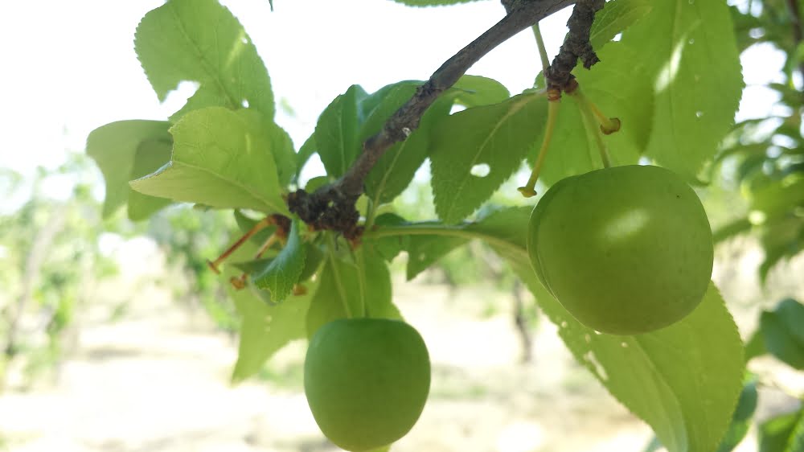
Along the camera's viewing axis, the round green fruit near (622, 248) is 110 millimeters out.
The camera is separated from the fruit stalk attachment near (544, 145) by 134 millimeters.
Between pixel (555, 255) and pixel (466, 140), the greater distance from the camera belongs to pixel (466, 140).
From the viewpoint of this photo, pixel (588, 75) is 145 millimeters away.
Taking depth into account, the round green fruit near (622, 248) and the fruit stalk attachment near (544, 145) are 32 millimeters apart.
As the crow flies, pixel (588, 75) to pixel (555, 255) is 48 millimeters.
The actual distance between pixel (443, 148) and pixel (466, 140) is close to 6 millimeters.
